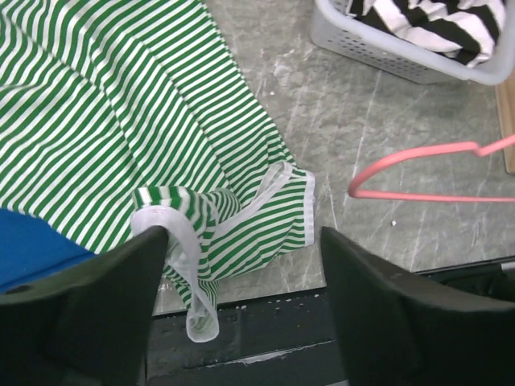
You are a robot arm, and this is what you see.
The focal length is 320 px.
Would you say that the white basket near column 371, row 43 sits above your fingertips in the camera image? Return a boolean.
True
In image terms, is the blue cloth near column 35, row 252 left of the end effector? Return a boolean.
True
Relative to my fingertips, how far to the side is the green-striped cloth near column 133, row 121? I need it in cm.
Left 12.0cm
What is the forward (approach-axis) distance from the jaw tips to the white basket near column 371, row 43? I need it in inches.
Roughly 10.1in
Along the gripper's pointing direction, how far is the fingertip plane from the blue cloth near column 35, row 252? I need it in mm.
Roughly 64mm
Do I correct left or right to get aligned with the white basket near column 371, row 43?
Right
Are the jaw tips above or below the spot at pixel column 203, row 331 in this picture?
Above
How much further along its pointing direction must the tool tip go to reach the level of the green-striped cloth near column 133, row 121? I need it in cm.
Roughly 17.4cm
